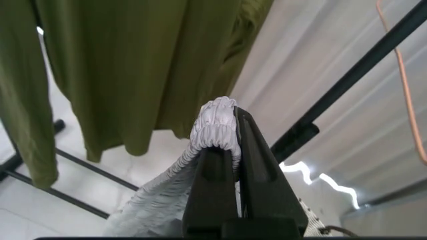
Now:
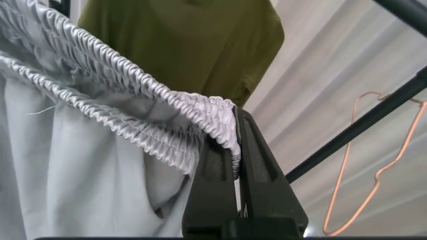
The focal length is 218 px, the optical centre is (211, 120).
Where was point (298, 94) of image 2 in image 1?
[290, 29]
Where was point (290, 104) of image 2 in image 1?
[282, 43]
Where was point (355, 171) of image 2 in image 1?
[357, 103]
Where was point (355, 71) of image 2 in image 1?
out of view
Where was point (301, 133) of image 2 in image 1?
[297, 75]
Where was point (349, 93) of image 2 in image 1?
[346, 17]
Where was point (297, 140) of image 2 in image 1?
[293, 83]
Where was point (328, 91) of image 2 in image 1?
[323, 20]
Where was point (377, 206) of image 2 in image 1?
[380, 135]
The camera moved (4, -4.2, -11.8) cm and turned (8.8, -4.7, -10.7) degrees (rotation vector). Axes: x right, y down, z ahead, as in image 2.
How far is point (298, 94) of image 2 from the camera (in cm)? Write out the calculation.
Match in image 1: (290, 29)
Lens distortion: small
Without the rotation = (290, 29) rotated by (-8.8, 4.7, 10.7) degrees = (319, 81)
Parallax in x = 319 - 298 = 21 px
Pixels from centre = 319 - 211 = 108 px
Depth = (focal length * move right - pixels from centre * move ahead) / parallax = (218 * 4 - 108 * (-11.8)) / 21 = (872 - (-1274.4)) / 21 = 2146.4 / 21 = 102.2 cm
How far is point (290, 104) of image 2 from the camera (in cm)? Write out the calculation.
Match in image 1: (282, 43)
Lens distortion: small
Without the rotation = (282, 43) rotated by (-8.8, 4.7, 10.7) degrees = (309, 93)
Parallax in x = 309 - 290 = 19 px
Pixels from centre = 309 - 211 = 98 px
Depth = (focal length * move right - pixels from centre * move ahead) / parallax = (218 * 4 - 98 * (-11.8)) / 19 = (872 - (-1156.4)) / 19 = 2028.4 / 19 = 106.8 cm
